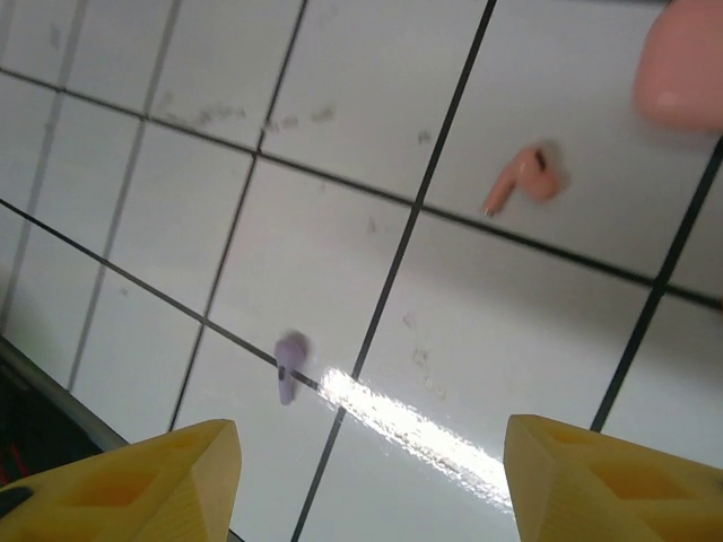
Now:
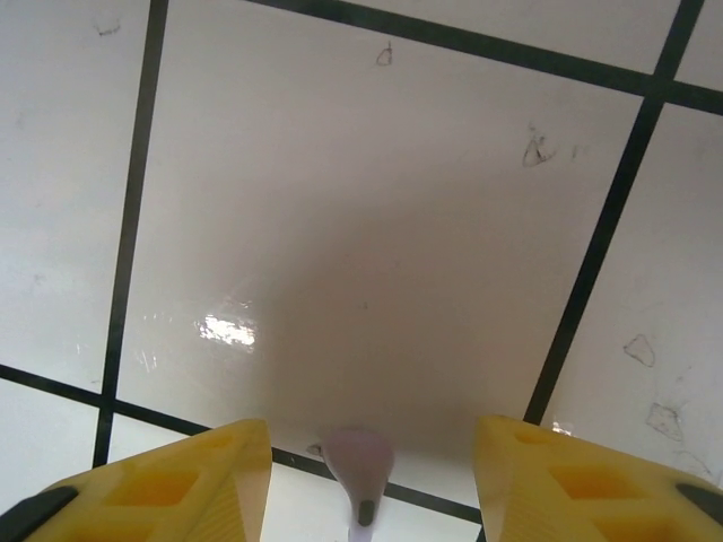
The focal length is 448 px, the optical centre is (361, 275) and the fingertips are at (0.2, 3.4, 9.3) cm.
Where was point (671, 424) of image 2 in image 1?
[423, 361]
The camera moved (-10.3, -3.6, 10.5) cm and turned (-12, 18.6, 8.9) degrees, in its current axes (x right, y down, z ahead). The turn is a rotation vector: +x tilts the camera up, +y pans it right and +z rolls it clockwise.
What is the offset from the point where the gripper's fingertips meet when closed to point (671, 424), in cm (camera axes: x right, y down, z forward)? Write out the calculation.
Match in image 1: (423, 361)
Lens distortion: small
Without the rotation = (423, 361) rotated by (12, -18.6, -8.9) degrees = (282, 267)
Parallax in x = 282 − 671 = -389 px
Pixels from centre = 282 − 361 = -79 px
Depth = (focal length × move right − pixels from centre × move ahead) / parallax = (448 × (-10.3) − (-79) × 10.5) / (-389) = (-4614.4 − (-829.5)) / (-389) = -3784.9 / (-389) = 9.7 cm
Right of the camera = (x − centre x) × depth / focal length = (671 − 361) × 9.7 / 448 = 6.7 cm
Down from the camera = (y − centre y) × depth / focal length = (424 − 275) × 9.7 / 448 = 3.2 cm
Offset = (right, down, depth) − fingertips = (6.7, 3.2, 9.7) − (0.2, 3.4, 9.3) = (6.5, -0.2, 0.4) cm
Between the fingers? no
